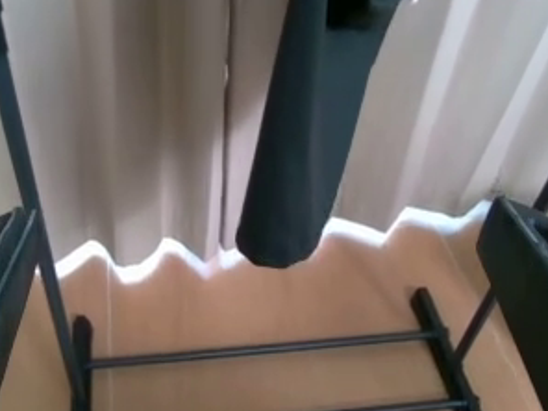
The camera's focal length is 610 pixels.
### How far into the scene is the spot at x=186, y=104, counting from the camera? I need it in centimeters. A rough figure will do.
~118 cm

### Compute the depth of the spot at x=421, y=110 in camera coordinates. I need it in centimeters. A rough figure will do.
~133 cm

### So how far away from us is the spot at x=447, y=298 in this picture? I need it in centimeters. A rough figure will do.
~145 cm

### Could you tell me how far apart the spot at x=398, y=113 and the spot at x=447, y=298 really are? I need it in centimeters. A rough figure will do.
~45 cm

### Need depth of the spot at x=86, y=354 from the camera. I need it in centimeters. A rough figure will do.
~121 cm

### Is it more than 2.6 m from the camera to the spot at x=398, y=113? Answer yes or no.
No

